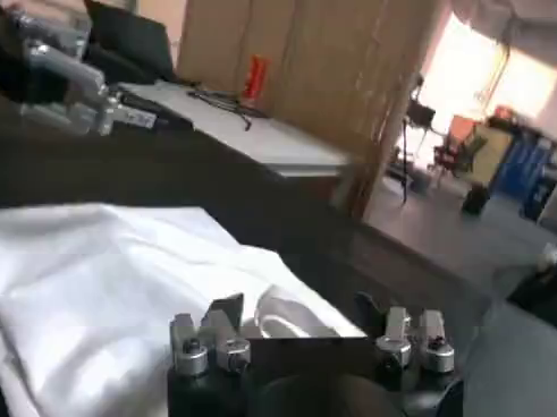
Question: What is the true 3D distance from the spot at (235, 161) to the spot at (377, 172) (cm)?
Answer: roughly 57.4 cm

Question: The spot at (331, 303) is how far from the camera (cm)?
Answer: roughly 35.6 cm

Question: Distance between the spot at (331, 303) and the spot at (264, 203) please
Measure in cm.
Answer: roughly 25.1 cm

